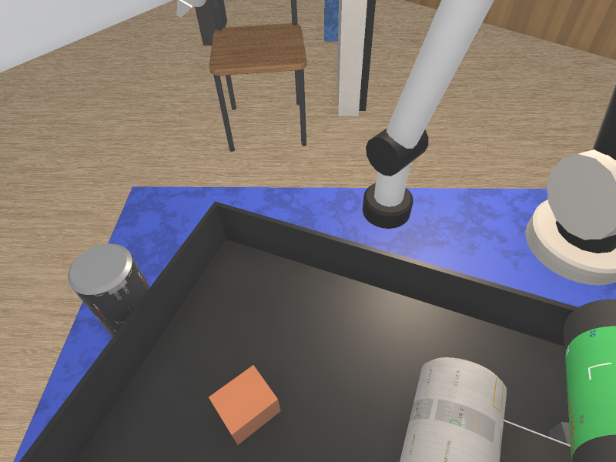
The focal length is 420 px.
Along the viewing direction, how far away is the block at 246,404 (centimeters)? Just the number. 42.8
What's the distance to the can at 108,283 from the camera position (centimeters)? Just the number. 43.1
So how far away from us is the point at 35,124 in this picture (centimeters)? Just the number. 242.1
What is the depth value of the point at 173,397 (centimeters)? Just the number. 47.3
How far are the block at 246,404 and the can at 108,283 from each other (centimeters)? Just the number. 18.7
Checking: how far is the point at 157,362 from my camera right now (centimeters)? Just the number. 50.0
